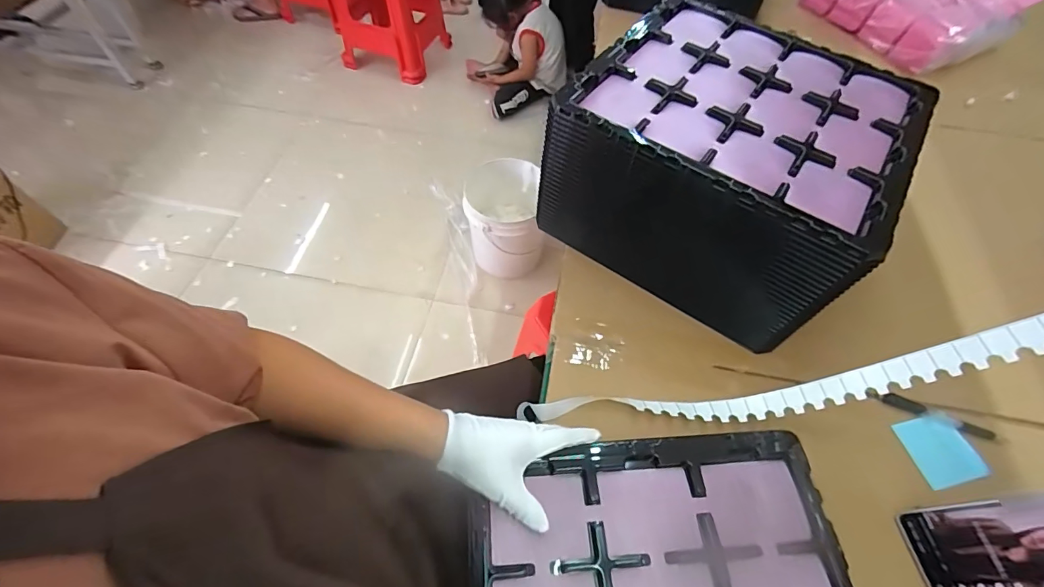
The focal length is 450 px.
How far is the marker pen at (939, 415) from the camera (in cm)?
54.7
